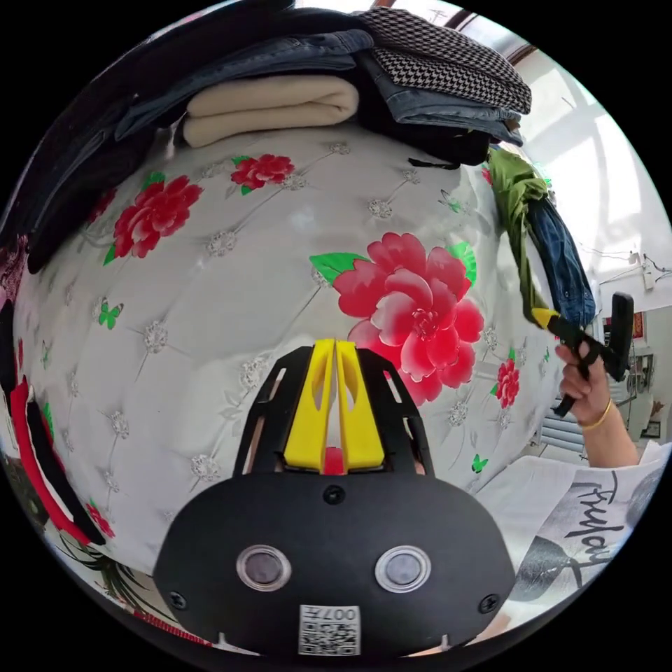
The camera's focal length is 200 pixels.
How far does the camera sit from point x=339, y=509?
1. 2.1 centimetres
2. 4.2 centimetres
2
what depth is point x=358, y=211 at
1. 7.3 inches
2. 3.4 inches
1
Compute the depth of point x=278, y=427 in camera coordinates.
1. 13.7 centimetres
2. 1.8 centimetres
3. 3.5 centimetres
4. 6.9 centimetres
4
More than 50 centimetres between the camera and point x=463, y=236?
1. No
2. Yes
1
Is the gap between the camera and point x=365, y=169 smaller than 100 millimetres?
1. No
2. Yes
1
